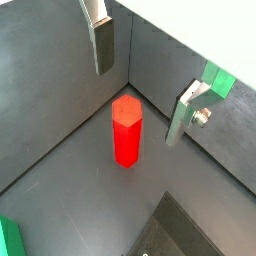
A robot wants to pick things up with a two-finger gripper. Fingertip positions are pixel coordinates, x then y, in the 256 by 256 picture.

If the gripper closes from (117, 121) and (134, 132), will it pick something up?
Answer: No

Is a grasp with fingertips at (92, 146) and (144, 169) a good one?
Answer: No

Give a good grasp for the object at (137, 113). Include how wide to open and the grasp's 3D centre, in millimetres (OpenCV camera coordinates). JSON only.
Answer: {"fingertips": [[106, 125], [146, 126]], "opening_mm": 68, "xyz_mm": [3, -4, 265]}

